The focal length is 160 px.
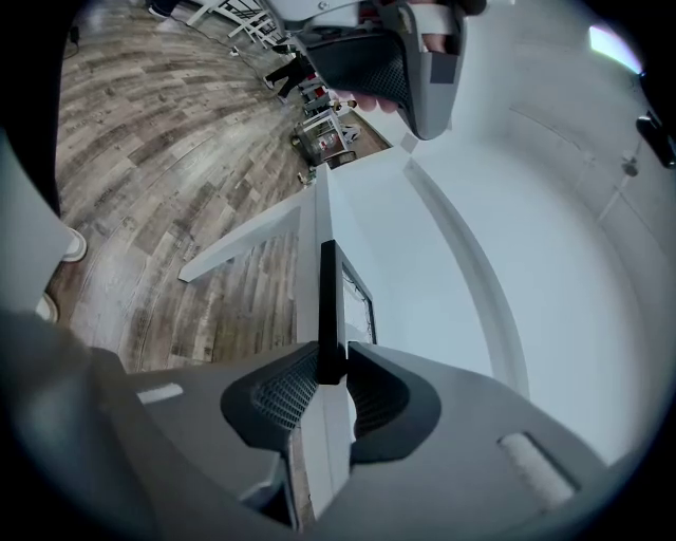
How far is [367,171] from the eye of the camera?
1.70 metres

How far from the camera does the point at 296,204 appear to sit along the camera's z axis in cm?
28.5

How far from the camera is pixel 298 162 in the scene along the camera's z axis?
1979mm

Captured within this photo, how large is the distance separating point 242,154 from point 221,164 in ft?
0.95

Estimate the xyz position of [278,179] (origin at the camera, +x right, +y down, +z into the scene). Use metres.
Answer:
(-0.595, -0.885, 1.431)

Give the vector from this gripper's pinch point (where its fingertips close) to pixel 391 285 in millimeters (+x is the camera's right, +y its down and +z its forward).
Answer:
(403, 85, 1029)

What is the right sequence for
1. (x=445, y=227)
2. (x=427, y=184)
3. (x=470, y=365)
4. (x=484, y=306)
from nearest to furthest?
(x=470, y=365), (x=484, y=306), (x=445, y=227), (x=427, y=184)

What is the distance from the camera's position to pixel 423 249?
115.0 centimetres

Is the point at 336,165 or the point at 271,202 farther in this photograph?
the point at 336,165

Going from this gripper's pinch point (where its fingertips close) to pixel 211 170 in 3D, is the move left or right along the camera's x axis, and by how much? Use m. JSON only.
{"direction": "left", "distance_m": 0.759}

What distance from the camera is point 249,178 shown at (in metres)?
1.06

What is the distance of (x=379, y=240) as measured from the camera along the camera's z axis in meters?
1.36

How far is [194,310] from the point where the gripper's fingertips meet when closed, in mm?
756

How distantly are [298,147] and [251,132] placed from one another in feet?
3.51

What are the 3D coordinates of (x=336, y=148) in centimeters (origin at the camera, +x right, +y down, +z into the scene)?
(-2.1, -214.7, 249.7)

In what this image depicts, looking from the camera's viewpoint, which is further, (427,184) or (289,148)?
(289,148)

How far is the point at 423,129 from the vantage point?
0.08m

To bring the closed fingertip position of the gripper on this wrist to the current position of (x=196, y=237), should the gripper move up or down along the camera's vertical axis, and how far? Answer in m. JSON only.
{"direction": "up", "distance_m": 0.199}

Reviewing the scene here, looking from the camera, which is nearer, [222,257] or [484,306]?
[222,257]

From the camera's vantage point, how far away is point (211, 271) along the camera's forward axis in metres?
0.66

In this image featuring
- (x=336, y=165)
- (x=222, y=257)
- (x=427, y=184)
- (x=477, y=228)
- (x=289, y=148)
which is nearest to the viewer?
(x=222, y=257)

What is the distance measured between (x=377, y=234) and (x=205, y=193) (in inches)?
51.76

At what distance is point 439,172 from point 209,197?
1869mm

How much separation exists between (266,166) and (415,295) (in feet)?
5.54

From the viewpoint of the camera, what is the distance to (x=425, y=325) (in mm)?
910

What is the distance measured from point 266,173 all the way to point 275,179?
0.367ft

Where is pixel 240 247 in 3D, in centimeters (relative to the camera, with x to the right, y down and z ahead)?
(-24.3, -4.9, 36.2)
